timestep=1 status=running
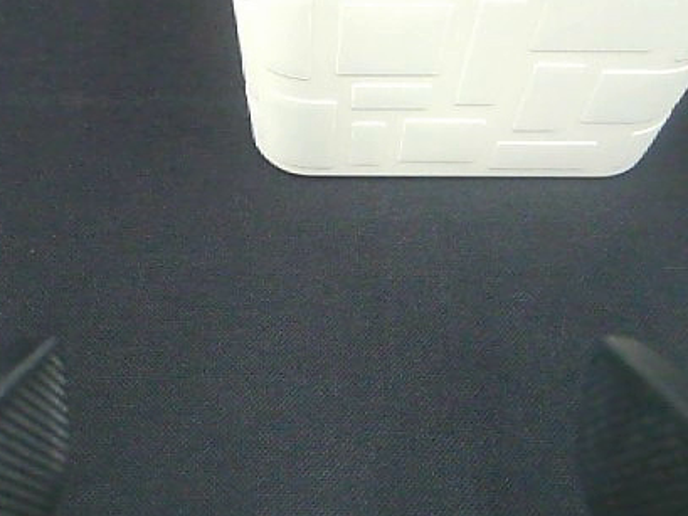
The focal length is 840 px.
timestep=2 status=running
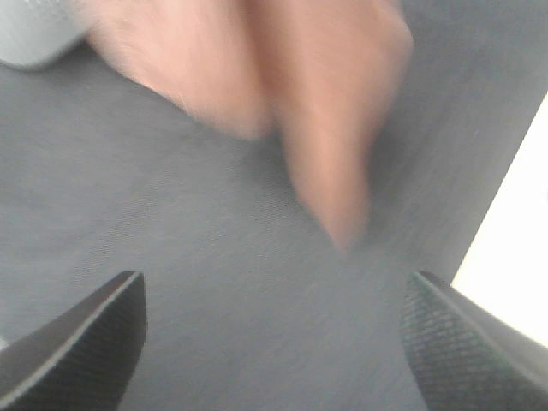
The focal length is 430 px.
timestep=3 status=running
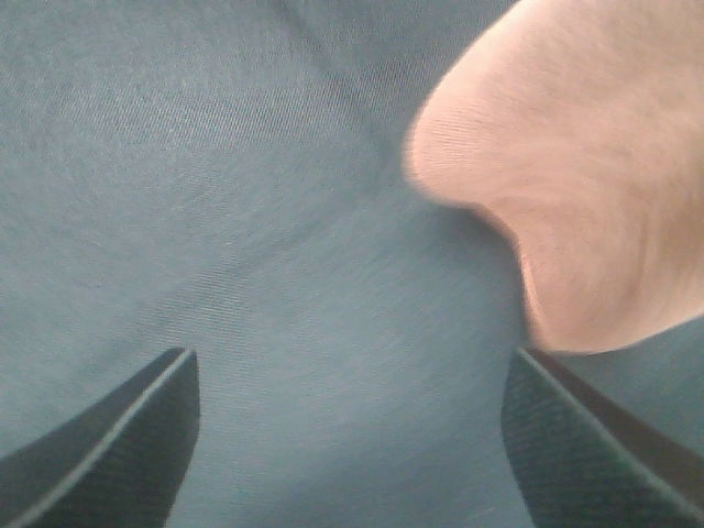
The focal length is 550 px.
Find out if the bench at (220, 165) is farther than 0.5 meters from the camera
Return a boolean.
False
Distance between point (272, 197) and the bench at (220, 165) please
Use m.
Approx. 0.037 meters.
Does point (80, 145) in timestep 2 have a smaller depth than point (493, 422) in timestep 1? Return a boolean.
False
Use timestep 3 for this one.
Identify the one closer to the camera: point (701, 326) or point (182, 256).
Point (182, 256).
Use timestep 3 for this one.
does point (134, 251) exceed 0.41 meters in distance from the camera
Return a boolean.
False
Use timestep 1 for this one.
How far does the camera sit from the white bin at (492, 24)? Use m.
Approx. 0.347 meters.
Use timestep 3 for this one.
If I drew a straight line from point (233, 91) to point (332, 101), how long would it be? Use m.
Approx. 0.064 meters.
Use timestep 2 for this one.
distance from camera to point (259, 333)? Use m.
Approx. 0.390 meters.
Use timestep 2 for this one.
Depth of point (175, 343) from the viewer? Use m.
Approx. 0.383 meters.
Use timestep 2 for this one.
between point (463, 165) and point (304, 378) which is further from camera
Point (463, 165).
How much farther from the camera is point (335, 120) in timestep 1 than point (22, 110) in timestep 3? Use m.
0.080 meters.
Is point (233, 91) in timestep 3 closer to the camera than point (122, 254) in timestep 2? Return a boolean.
True
